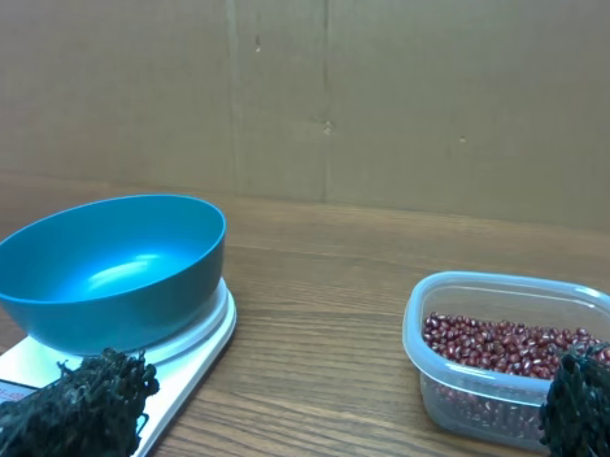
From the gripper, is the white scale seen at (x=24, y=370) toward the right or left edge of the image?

left

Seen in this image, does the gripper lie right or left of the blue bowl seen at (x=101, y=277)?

right

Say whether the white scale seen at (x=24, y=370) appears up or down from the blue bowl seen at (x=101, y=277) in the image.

down

